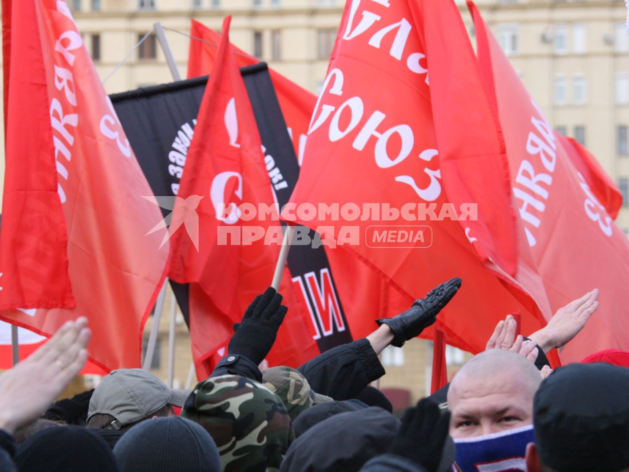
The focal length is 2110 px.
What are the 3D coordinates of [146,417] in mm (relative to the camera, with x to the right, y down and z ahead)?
(-569, 613, 7162)

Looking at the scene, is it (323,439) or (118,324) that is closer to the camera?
(323,439)

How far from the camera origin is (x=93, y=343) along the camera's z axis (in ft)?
38.7

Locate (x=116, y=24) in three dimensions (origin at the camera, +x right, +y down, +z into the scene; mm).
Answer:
(-7174, -7644, 76377)

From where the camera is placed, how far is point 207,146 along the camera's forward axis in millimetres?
13581

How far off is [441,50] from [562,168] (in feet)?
7.58

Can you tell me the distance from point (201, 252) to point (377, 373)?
5.23 meters

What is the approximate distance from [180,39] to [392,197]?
6478cm

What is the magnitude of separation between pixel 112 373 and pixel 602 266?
249 inches

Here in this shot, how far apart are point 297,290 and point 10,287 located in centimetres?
315

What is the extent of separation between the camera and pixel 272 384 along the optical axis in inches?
265

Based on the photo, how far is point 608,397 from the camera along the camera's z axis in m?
4.31

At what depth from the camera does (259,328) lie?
7267mm

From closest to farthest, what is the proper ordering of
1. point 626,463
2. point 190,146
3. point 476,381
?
point 626,463
point 476,381
point 190,146

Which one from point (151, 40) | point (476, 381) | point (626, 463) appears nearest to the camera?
point (626, 463)

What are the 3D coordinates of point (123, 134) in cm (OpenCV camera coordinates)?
(-120, -63, 1320)

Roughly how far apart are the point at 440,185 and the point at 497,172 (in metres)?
0.40

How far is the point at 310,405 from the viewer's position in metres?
6.82

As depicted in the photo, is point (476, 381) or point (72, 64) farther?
point (72, 64)

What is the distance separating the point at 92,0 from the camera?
77.1 meters

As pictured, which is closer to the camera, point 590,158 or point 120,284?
point 120,284

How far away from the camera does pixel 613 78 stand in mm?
76065

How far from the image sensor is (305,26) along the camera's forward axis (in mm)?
76085
